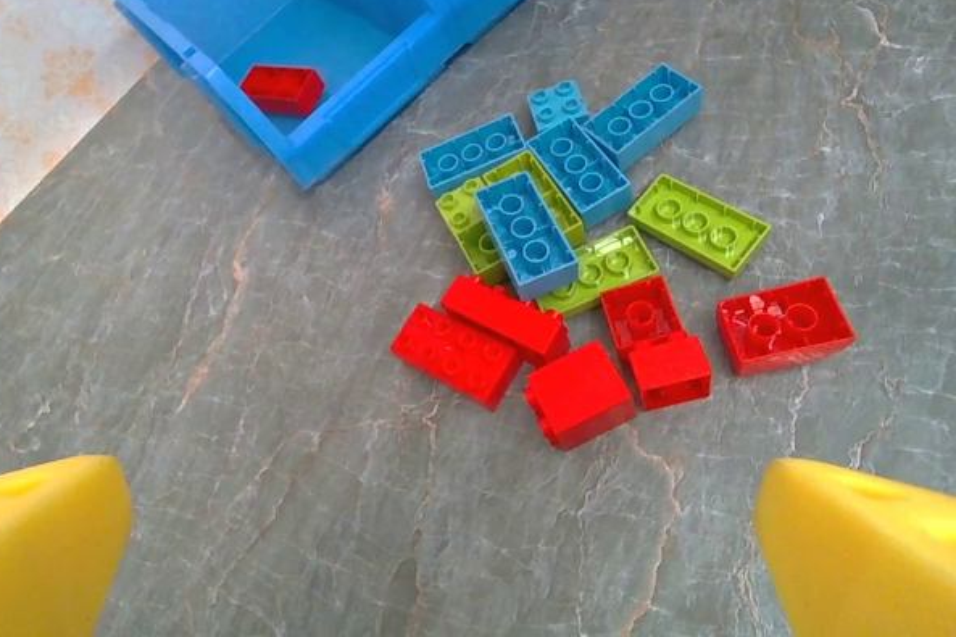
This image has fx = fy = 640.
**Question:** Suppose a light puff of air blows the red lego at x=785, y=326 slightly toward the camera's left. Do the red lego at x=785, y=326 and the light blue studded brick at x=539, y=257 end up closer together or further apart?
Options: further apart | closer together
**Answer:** closer together

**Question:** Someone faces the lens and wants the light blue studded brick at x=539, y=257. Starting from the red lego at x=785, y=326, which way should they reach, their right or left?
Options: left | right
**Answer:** right

